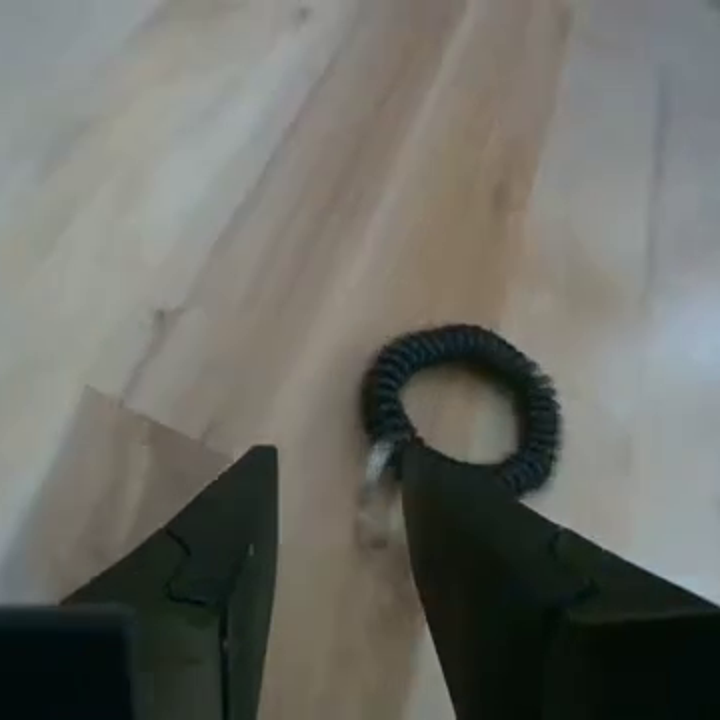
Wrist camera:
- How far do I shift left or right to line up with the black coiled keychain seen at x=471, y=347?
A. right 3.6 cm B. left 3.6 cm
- A
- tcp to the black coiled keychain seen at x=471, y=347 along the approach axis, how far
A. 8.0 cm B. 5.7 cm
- B
